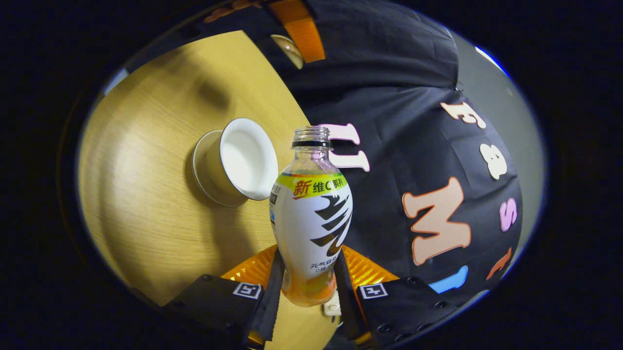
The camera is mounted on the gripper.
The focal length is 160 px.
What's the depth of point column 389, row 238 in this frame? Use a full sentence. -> The camera sees point column 389, row 238 at a depth of 55.5 centimeters.
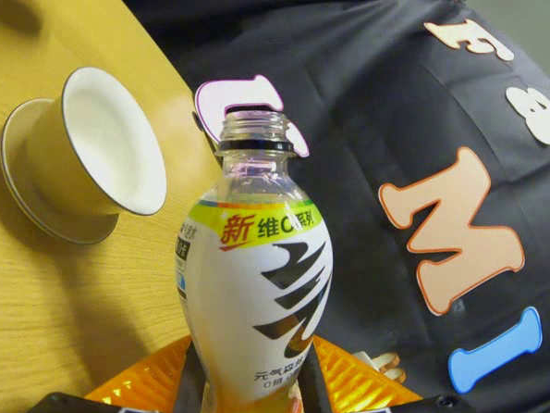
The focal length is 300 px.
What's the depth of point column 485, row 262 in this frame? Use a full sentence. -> The camera sees point column 485, row 262 at a depth of 60.3 centimeters.
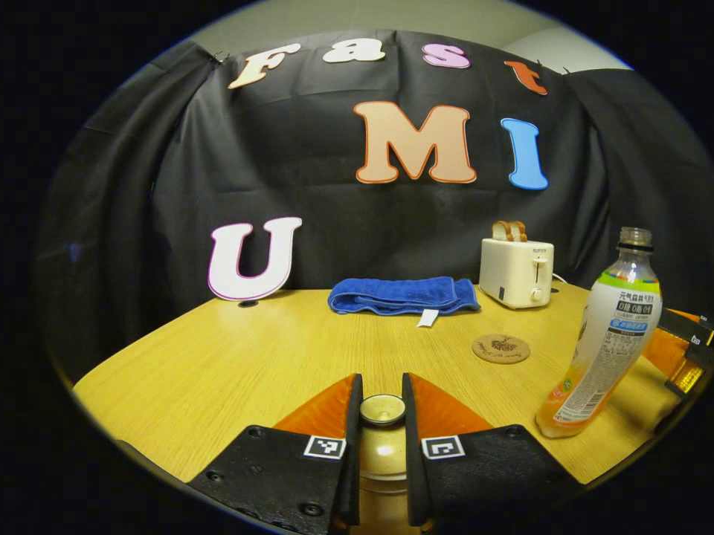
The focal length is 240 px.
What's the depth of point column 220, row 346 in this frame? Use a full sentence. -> The camera sees point column 220, row 346 at a depth of 32.1 centimeters.
